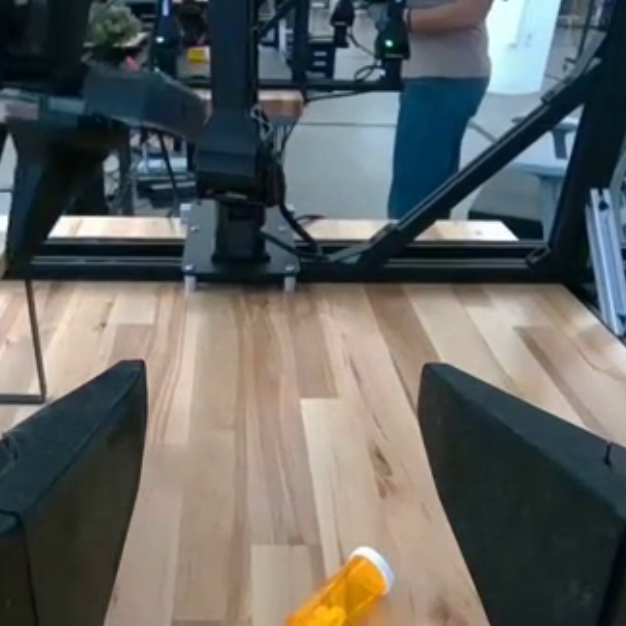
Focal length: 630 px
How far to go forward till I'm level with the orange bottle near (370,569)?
around 17.2 cm
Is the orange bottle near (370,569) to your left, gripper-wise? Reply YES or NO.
NO
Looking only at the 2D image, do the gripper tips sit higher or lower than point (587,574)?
higher
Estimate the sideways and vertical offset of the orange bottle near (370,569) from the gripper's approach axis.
6.2 cm to the right, then 20.9 cm down
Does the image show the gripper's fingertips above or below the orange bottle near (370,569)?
above
